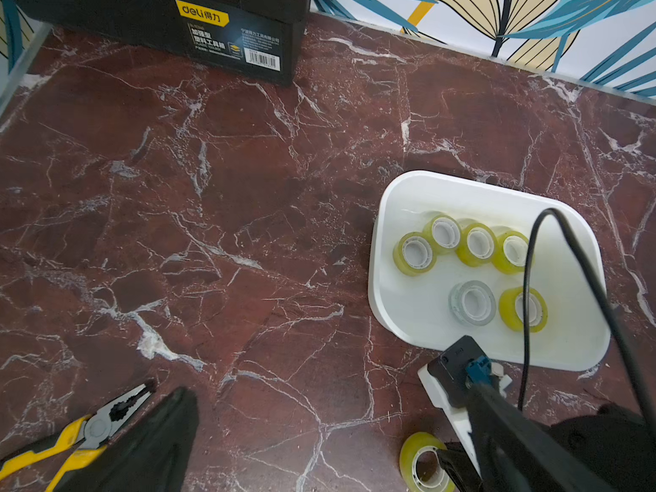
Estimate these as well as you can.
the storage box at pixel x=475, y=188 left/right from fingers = right 155 millimeters
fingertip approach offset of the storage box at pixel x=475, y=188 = 235 millimeters
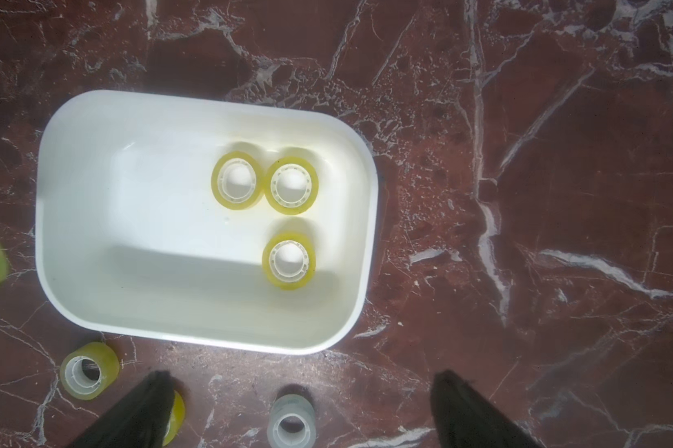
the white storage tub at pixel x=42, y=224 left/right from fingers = left 191 millimeters
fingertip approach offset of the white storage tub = 117 millimeters
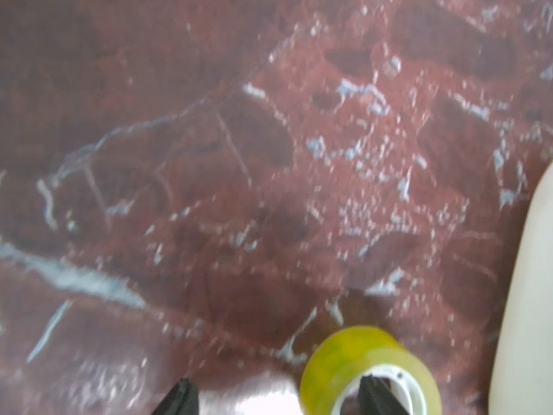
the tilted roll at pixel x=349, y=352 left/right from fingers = right 24 millimeters
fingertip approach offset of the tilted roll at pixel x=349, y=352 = 10 millimeters
